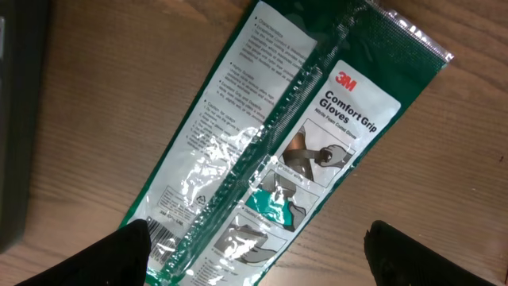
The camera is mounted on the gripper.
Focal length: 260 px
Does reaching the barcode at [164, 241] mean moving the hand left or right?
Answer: Left
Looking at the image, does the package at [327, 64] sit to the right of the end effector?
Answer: Yes
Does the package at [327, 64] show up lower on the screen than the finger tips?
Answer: No
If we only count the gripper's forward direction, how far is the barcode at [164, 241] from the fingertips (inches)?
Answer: 3.6 in
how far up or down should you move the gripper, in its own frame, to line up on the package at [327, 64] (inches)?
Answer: Up: 1.7 in
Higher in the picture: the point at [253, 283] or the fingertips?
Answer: The fingertips
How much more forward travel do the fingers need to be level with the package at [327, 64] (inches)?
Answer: 4.5 in
